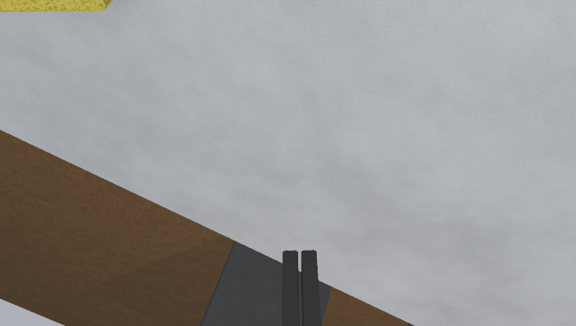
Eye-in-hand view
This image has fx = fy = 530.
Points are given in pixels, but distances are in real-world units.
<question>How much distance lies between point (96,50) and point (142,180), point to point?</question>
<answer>roughly 10.0 cm</answer>
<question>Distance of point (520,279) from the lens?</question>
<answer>roughly 28.5 cm</answer>
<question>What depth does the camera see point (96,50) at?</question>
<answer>roughly 24.1 cm</answer>
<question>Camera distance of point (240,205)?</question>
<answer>roughly 30.9 cm</answer>
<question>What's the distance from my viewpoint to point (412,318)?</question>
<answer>roughly 35.9 cm</answer>
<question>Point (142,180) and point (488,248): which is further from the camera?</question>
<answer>point (142,180)</answer>
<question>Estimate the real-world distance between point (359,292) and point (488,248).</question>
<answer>roughly 10.7 cm</answer>
